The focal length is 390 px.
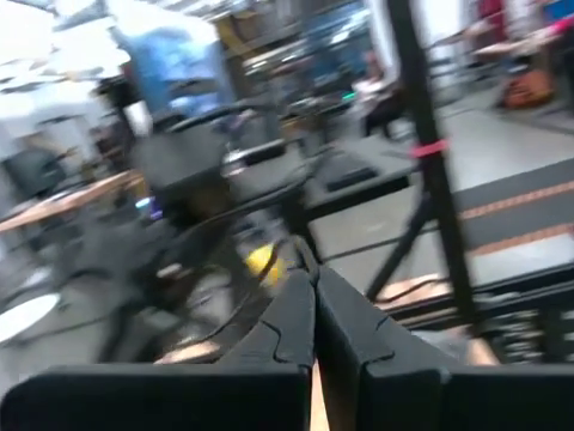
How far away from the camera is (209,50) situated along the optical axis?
1.401 m

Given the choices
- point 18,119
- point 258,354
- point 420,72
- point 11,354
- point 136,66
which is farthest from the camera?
point 18,119

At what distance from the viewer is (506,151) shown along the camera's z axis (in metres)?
3.328

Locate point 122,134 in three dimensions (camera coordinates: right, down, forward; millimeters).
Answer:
(-432, -211, 1007)

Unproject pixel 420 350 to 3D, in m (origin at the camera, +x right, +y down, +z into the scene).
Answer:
(0.021, 0.022, 0.062)

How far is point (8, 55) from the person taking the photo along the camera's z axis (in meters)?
3.947

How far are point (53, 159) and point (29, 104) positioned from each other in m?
1.104

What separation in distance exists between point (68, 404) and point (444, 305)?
74.6 cm

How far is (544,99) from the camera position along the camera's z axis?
3942 millimetres

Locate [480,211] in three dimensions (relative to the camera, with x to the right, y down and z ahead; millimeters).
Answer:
(1237, -26, 2494)

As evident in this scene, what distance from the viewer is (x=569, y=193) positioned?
2.329 metres

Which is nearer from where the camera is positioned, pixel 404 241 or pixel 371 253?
pixel 404 241

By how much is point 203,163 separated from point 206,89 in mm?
1078

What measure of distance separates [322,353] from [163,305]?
0.231 metres

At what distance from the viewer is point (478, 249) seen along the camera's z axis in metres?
2.090

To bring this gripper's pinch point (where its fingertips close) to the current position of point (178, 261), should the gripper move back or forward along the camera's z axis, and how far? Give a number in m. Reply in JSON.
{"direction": "forward", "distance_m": 0.185}

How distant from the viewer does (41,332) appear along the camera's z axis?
3.090 meters

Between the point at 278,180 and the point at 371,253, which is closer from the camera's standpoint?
the point at 278,180

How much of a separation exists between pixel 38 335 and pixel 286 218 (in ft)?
9.790

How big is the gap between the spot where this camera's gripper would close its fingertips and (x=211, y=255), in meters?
0.226

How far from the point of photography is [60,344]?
2801 millimetres

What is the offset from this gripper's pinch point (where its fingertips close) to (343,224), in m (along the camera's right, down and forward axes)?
(0.435, 0.051, 2.942)

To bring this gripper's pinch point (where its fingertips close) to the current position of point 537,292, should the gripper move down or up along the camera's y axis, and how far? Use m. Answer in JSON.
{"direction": "down", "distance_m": 0.109}

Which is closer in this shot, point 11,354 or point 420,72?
point 420,72

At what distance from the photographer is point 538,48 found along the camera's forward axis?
3744mm

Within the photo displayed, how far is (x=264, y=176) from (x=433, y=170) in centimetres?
64.5

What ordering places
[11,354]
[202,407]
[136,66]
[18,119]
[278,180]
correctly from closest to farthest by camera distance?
[202,407] < [136,66] < [278,180] < [11,354] < [18,119]
